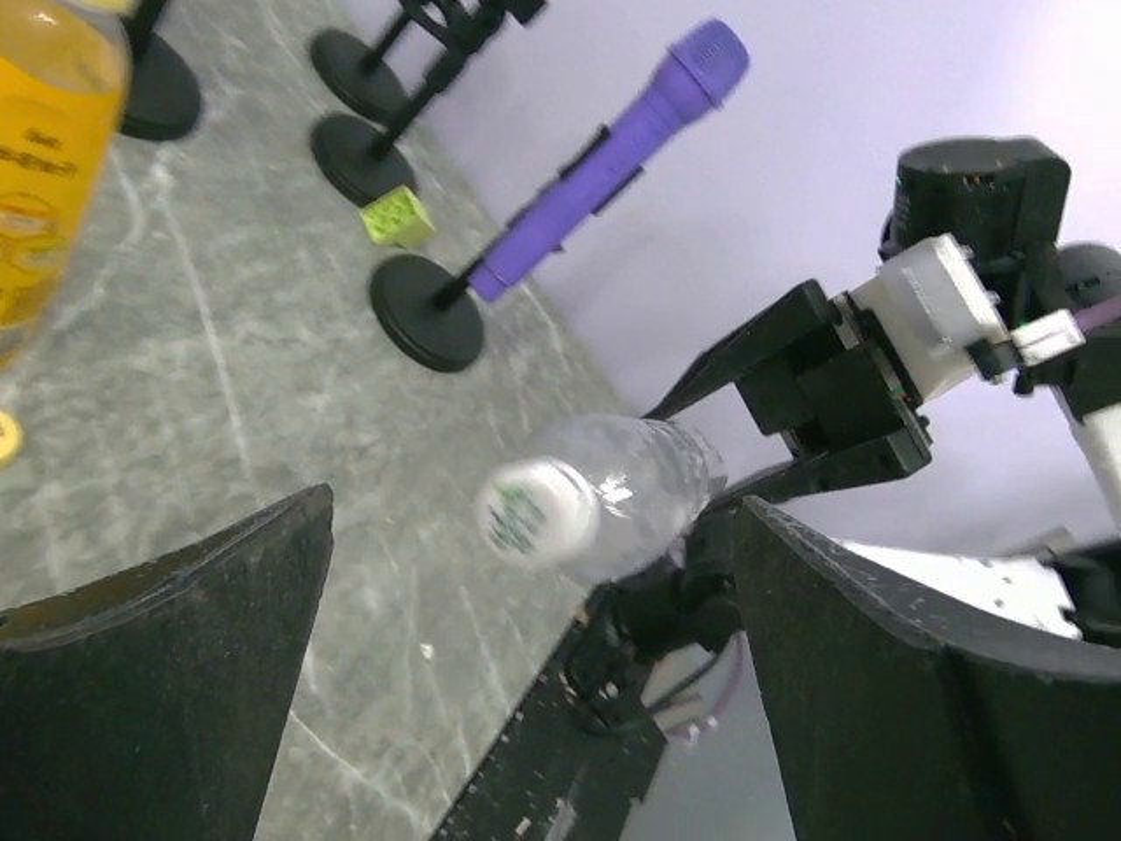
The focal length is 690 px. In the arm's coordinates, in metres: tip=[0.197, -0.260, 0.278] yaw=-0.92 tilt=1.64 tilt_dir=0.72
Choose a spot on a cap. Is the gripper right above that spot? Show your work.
Cap: at (535, 508)
Spot straight below the gripper: (103, 782)
Error right in the image ≈ 0.030 m
Error up in the image ≈ 0.035 m
Image right, in the arm's axes = (cos(yaw), sin(yaw)) = (cos(-0.92), sin(-0.92)) = (0.606, -0.796)
Image up, in the arm's axes = (-sin(yaw), cos(yaw)) = (0.796, 0.606)
Move = error right · image right + error up · image up = 0.030 · (0.606, -0.796) + 0.035 · (0.796, 0.606) = (0.046, -0.003) m
Goal = tip + move = (0.197, -0.260) + (0.046, -0.003) = (0.243, -0.263) m
Length of the move = √(0.046² + (-0.003)²) = 0.046 m
Lined up (within 0.02 m)? 0.046 ≥ 0.02, so no
